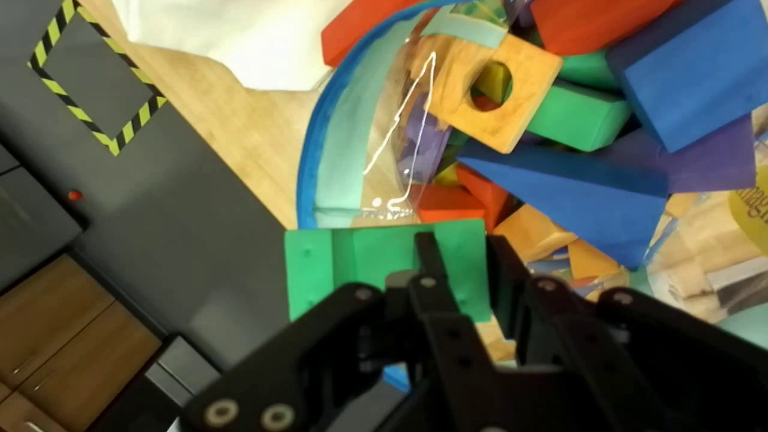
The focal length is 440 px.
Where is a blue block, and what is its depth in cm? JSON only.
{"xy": [689, 65], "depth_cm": 27.3}
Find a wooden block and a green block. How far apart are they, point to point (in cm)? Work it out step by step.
Wooden block: pixel (497, 126), depth ≈ 32.3 cm
Green block: pixel (582, 114), depth ≈ 31.3 cm
Gap in the image plane ≈ 5.9 cm
Depth gap = 32.3 - 31.3 = 1.0 cm
Straight-line distance = √(gap in the image plane² + depth gap²) = √(5.9² + 1.0²) = 6.0 cm
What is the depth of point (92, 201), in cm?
214.0
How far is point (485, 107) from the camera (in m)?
0.334
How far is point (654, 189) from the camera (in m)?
0.306
